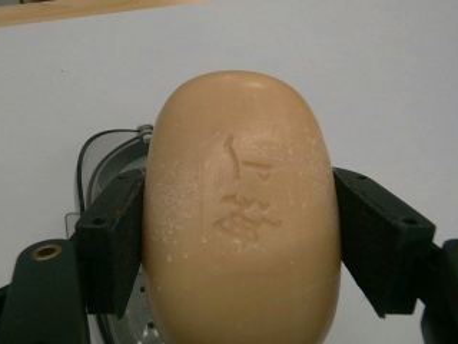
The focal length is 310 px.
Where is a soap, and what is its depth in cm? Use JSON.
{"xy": [241, 232], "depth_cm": 7.2}
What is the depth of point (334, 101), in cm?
26.8
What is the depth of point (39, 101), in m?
0.244
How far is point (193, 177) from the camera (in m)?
0.077
